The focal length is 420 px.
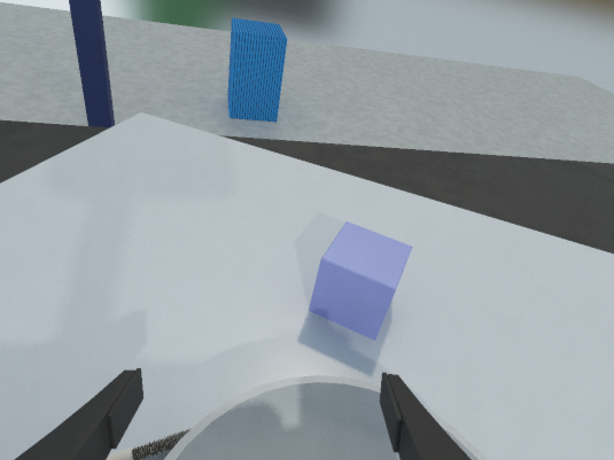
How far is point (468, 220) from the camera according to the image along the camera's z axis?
0.34 m

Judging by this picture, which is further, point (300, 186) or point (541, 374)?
point (300, 186)

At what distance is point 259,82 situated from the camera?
8.077 feet

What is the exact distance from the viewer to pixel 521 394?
21.2 centimetres

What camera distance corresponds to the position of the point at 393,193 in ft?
1.16

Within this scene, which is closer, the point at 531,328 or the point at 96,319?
the point at 96,319

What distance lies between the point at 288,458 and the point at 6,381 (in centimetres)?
12.1

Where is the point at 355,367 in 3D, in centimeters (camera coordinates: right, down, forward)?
(2.4, 6.8, 20.8)

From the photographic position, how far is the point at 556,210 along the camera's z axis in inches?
14.88

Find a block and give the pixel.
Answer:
[358, 279]

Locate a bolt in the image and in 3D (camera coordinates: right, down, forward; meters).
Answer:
(140, 453), at (-0.061, 0.082, 0.154)

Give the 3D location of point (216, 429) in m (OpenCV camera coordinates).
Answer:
(-0.031, 0.068, 0.143)

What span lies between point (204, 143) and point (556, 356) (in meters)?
0.30

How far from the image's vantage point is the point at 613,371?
0.23 m

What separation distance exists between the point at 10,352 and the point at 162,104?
2628 millimetres

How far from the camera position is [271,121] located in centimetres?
262.4

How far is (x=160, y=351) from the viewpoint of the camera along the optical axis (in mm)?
197

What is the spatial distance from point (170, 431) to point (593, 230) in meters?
0.37
